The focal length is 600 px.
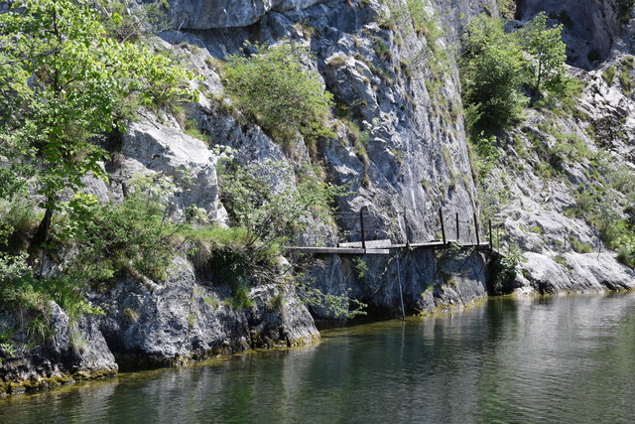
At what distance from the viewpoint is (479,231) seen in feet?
130

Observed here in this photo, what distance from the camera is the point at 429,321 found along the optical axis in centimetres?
2631

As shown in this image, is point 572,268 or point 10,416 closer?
point 10,416

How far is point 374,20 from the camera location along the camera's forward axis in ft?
112

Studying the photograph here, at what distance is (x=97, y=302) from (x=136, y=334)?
1265 mm

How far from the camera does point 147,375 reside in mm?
14344

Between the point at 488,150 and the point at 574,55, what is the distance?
93.9 ft

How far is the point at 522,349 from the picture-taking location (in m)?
18.6

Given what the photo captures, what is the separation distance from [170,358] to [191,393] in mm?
3002

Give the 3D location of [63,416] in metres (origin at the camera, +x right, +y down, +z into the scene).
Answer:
(-4.61, 3.71, 10.84)

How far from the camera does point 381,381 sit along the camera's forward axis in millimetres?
14211

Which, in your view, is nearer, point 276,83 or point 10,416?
point 10,416

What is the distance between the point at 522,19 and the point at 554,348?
6048 centimetres

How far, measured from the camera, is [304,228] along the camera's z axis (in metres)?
20.6

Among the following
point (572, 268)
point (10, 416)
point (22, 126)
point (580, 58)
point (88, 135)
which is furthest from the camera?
point (580, 58)

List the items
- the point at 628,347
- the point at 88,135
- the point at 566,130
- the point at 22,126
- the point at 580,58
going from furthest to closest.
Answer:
the point at 580,58 → the point at 566,130 → the point at 628,347 → the point at 88,135 → the point at 22,126

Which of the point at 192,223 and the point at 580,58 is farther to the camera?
the point at 580,58

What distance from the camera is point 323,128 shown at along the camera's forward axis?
28.0m

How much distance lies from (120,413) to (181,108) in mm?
13896

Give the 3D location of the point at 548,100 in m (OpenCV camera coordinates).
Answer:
(22.37, -10.78, 58.00)

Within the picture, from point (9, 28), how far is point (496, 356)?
1495cm

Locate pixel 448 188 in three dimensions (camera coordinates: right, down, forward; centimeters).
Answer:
(795, -144, 3616)

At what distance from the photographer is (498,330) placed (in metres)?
22.8
